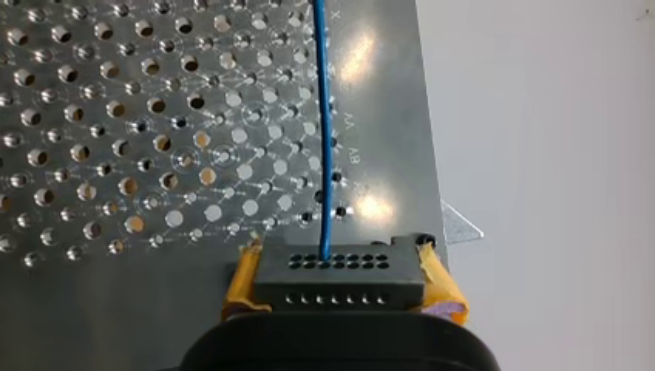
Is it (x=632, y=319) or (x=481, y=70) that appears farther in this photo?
(x=632, y=319)

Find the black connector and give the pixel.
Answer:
(340, 272)

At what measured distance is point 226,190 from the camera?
252 millimetres

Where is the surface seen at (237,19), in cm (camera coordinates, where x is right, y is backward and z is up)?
(-5.0, -25.3, 9.7)

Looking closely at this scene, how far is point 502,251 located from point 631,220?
0.348 ft

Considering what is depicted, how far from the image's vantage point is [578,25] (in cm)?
31.6

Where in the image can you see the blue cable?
[325, 132]

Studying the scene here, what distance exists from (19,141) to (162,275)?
9.7 centimetres

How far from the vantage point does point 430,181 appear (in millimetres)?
277

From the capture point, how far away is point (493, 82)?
0.994ft

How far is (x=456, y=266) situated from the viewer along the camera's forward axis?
30.1 cm

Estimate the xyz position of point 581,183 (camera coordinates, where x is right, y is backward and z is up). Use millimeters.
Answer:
(174, -322, 11)

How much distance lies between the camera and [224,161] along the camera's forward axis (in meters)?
0.252

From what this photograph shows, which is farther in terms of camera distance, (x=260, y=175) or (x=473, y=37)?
(x=473, y=37)

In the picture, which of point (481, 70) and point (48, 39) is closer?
point (48, 39)

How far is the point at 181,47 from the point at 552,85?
23.7cm

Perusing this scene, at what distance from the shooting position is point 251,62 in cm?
25.4

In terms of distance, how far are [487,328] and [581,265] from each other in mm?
83

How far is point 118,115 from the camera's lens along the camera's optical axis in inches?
9.59
